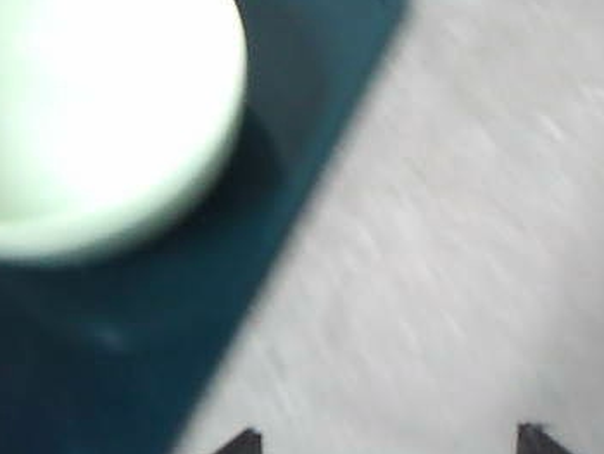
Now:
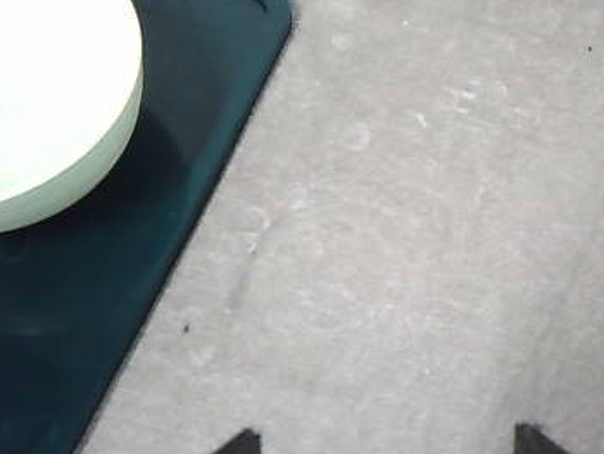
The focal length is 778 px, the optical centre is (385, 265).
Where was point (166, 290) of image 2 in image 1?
[253, 313]
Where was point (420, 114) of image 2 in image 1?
[548, 118]
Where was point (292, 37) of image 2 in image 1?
[406, 25]
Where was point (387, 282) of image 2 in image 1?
[501, 317]
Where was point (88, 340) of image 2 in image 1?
[168, 366]
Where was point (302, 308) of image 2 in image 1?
[402, 342]
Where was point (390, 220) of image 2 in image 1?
[508, 243]
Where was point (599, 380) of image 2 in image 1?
out of view
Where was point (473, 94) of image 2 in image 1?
out of view
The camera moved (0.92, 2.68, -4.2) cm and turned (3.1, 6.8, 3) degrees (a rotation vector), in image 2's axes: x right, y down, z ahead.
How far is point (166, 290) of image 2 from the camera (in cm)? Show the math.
Same point in image 1: (253, 313)
Lens distortion: small
Without the rotation = (253, 313) rotated by (-3.1, -6.8, -3) degrees = (159, 367)
Shift in y = 367 - 290 = 77 px
Pixels from centre = 367 - 265 = 102 px
Depth = (focal length * move down - pixels from centre * move ahead) / shift = (778 * 2.68 - 102 * (-4.2)) / 77 = (2085.04 - (-428.4)) / 77 = 2513.44 / 77 = 32.6 cm
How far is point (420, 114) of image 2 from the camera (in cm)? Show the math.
Same point in image 1: (548, 118)
Lens distortion: small
Without the rotation = (548, 118) rotated by (-3.1, -6.8, -3) degrees = (446, 158)
Shift in y = 158 - 114 = 44 px
Pixels from centre = 158 - 265 = -107 px
Depth = (focal length * move down - pixels from centre * move ahead) / shift = (778 * 2.68 - (-107) * (-4.2)) / 44 = (2085.04 - 449.4) / 44 = 1635.64 / 44 = 37.2 cm
